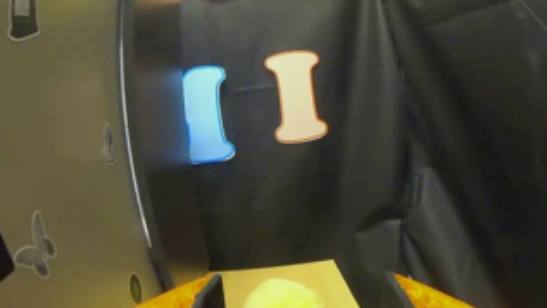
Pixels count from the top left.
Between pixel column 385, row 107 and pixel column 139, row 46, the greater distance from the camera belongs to pixel column 385, row 107.
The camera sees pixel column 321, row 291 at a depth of 29.4 inches.
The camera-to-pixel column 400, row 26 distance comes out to 32.7 inches.
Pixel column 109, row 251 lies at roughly 11.8 inches from the camera.
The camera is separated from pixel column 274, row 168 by 38.9 inches.
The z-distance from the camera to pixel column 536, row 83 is 15.7 inches.
